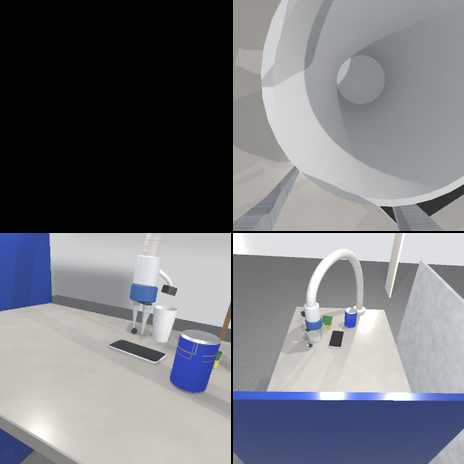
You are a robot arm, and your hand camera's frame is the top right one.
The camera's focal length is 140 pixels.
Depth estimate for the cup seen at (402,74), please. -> Roughly 10.2 centimeters.
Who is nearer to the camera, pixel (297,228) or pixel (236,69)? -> That would be pixel (236,69).
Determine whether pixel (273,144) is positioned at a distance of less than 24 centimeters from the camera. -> Yes
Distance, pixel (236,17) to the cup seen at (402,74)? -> It comes to 15.1 centimeters.
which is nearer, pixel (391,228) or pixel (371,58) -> Going with pixel (371,58).
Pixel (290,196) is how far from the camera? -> That's 17.8 centimeters.
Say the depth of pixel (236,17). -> About 12.2 centimeters.
